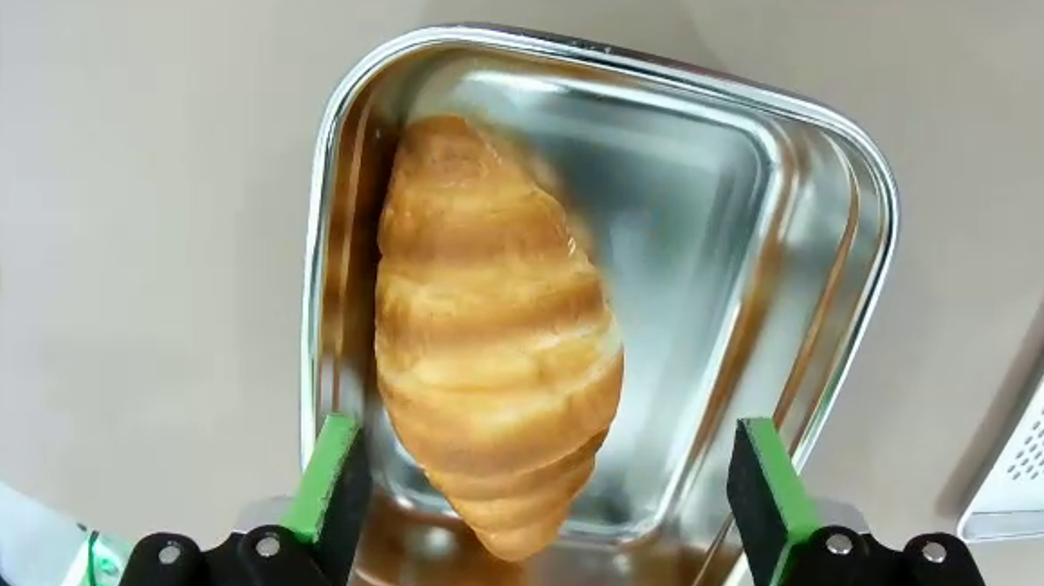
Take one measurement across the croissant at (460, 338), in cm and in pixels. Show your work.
True size: about 6.6 cm
Edges: (375, 338), (619, 338)
Size in the image = 619 - 375 = 244 px
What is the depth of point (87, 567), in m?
0.388
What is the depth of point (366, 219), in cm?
16.0
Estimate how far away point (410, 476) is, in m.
0.220
